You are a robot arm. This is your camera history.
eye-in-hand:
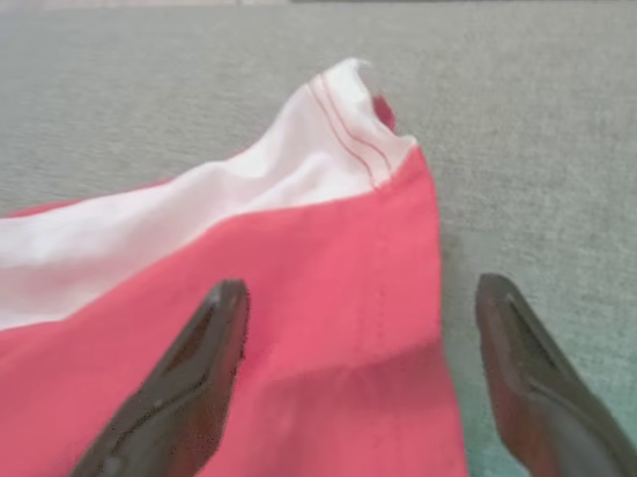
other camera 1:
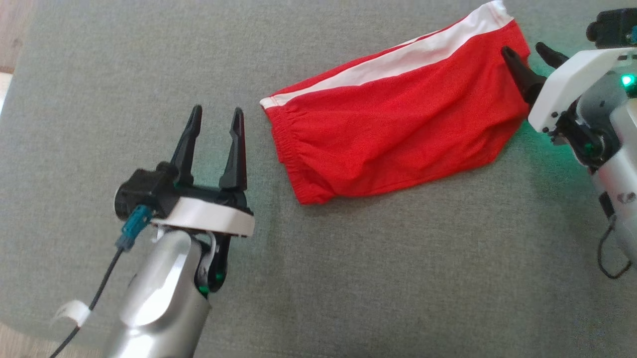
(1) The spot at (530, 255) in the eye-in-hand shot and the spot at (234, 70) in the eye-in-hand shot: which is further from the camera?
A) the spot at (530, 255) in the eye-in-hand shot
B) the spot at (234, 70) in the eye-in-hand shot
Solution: B
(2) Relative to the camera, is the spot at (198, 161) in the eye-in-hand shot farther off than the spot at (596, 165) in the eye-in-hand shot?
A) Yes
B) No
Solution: A
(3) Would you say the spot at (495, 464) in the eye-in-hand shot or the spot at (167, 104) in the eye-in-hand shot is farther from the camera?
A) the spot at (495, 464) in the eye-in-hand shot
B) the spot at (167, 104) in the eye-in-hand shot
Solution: B
